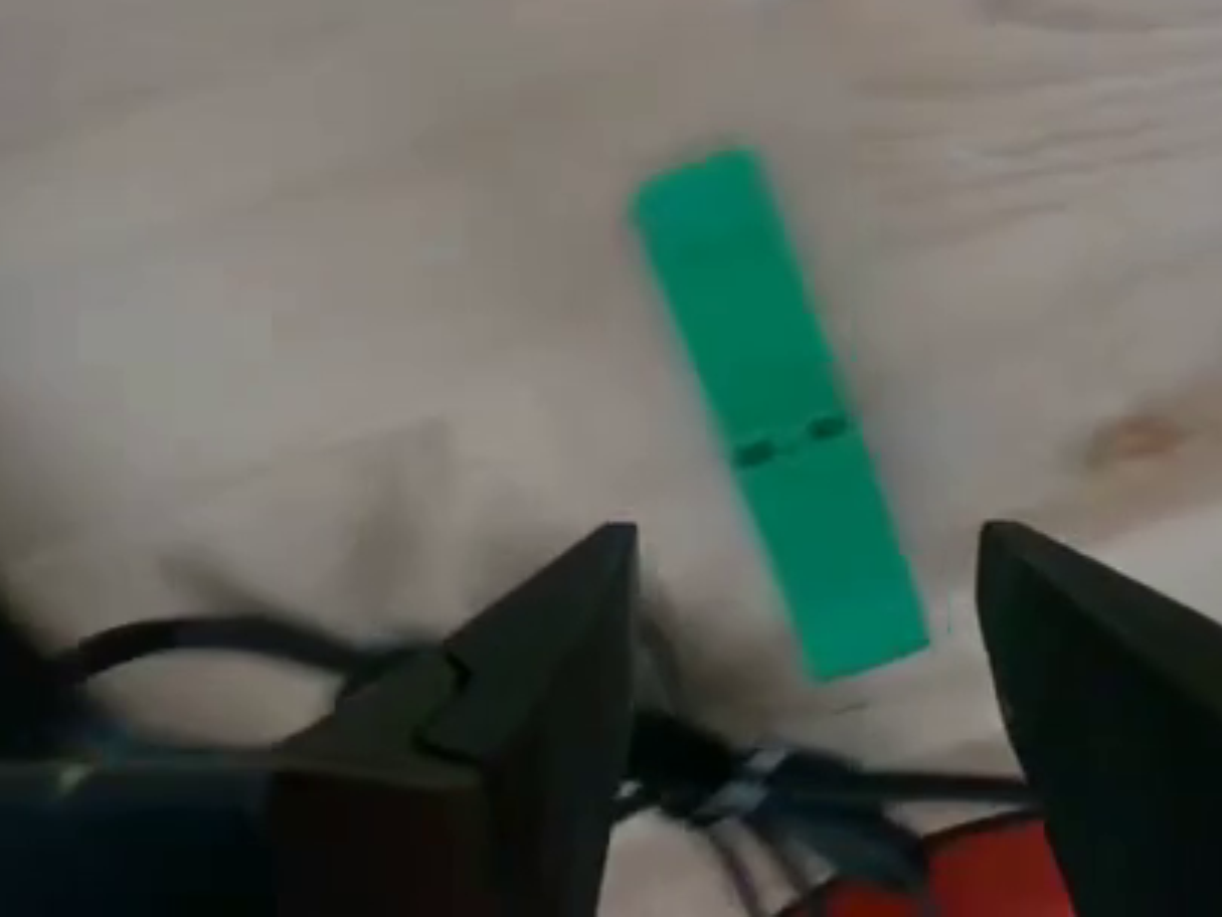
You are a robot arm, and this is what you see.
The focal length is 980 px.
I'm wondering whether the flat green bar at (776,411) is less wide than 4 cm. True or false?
true
